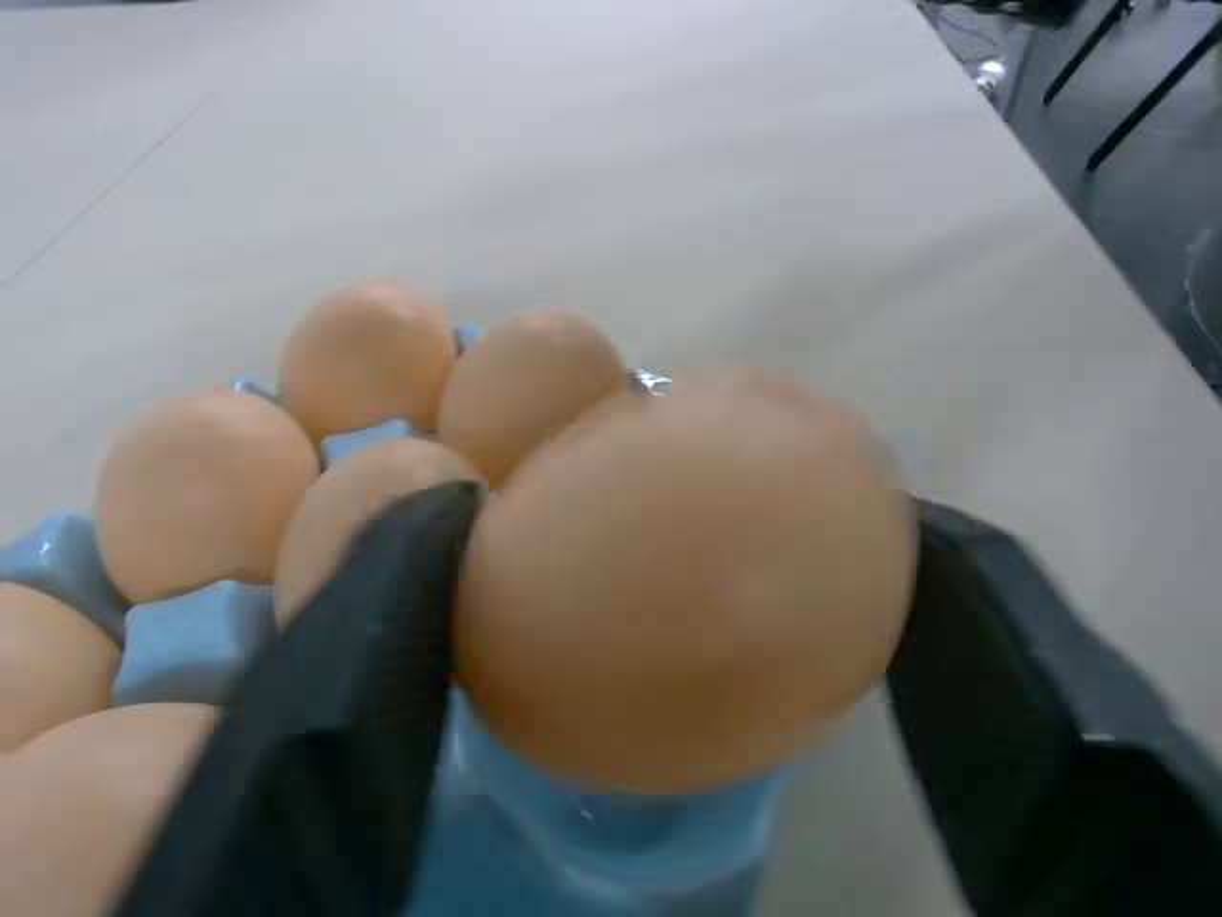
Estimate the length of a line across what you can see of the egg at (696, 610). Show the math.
Actual size ~ 4.2 cm
Edges: (584, 418), (784, 759)
Apparent size = sqrt((784 - 584)**2 + (759 - 418)**2) = 395 px
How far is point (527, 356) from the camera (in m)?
0.14
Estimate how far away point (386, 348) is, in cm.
14.6
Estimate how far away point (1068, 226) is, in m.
0.25
